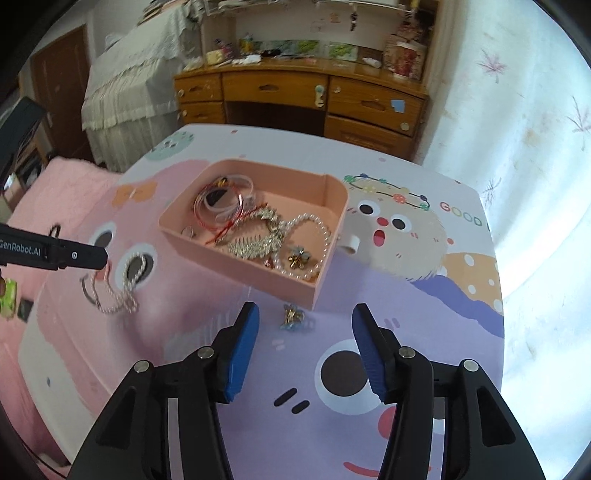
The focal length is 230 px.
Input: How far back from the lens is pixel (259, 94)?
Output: 0.750 m
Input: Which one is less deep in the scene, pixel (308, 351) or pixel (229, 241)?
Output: pixel (308, 351)
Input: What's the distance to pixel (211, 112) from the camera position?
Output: 0.887 m
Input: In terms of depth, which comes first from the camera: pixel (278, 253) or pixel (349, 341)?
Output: pixel (349, 341)
